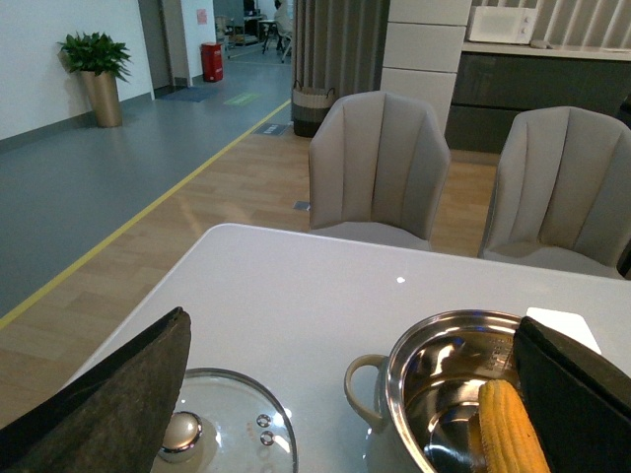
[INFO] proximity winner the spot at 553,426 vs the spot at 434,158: The spot at 553,426
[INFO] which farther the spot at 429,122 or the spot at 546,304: The spot at 429,122
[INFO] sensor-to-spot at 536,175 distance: 1.23 meters
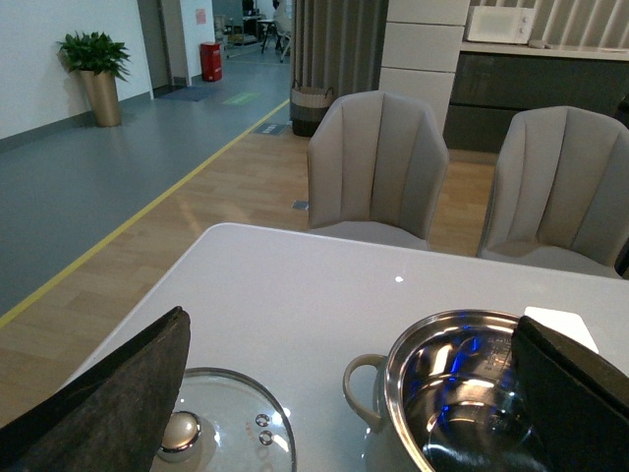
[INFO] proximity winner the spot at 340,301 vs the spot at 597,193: The spot at 340,301
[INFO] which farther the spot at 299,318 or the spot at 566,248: The spot at 566,248
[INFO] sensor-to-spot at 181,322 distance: 0.09 meters
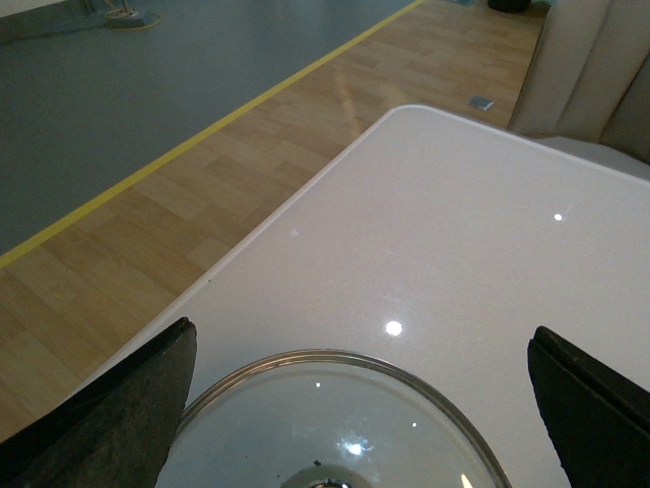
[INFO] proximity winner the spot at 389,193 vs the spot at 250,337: The spot at 250,337
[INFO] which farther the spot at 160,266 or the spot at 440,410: The spot at 160,266
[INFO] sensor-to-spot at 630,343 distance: 0.34 meters
